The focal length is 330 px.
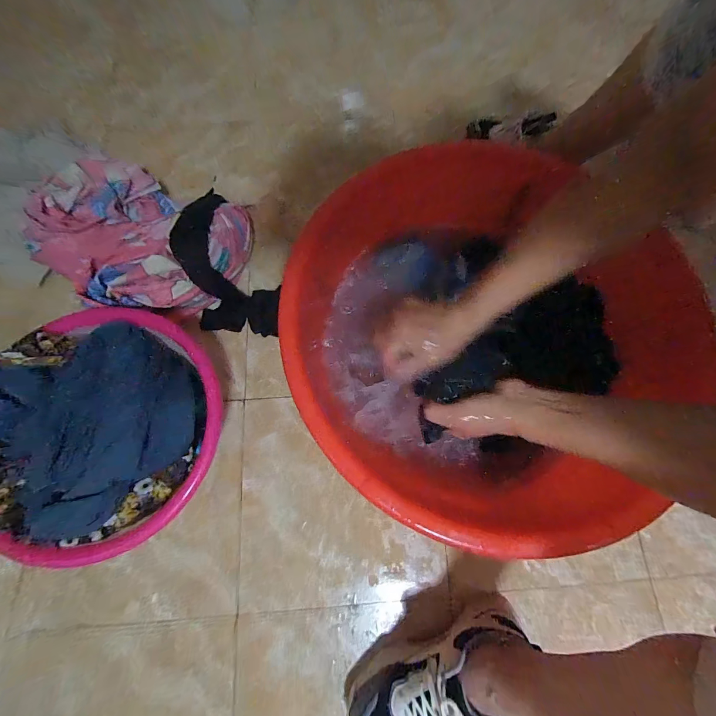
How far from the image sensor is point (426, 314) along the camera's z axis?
1.271 feet

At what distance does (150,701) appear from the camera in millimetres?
414

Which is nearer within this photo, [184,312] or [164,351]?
[164,351]

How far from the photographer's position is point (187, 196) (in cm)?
66.7

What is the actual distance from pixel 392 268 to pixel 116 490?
48.6cm

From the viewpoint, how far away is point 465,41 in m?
0.793

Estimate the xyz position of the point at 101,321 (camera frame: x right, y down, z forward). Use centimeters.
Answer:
(-34.7, -4.9, 44.7)

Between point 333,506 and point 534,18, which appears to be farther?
point 534,18

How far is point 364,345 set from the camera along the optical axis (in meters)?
0.518

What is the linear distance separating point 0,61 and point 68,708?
3.882 ft

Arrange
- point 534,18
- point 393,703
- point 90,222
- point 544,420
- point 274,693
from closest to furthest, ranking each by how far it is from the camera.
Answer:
point 544,420
point 393,703
point 274,693
point 90,222
point 534,18

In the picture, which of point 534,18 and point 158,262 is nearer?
point 158,262

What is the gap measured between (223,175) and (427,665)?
0.859 m

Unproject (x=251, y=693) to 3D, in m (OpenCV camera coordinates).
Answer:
(-0.135, 0.425, 0.418)

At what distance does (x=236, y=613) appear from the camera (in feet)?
1.475

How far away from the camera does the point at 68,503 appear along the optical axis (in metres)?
0.380

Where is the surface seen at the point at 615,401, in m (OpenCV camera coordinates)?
(0.244, 0.041, 0.313)

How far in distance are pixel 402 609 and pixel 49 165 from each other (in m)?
1.079

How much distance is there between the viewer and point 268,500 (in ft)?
1.609

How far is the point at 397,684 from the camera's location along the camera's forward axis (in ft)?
1.277

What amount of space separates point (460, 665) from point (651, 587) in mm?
341

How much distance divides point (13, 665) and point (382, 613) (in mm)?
470

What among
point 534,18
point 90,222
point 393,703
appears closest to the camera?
point 393,703
